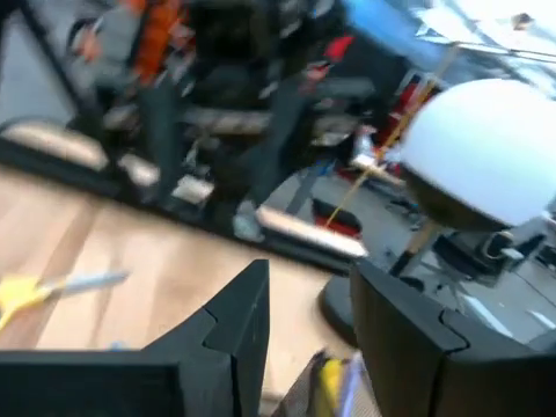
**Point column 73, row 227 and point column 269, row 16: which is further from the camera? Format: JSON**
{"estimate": "point column 73, row 227"}

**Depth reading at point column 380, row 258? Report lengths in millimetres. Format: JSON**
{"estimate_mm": 3191}

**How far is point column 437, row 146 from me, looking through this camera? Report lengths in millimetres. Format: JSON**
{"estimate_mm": 449}

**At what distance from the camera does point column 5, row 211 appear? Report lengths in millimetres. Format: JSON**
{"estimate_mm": 433}

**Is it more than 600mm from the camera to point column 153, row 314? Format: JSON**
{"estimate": false}

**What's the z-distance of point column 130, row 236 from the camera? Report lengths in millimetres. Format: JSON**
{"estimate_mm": 506}

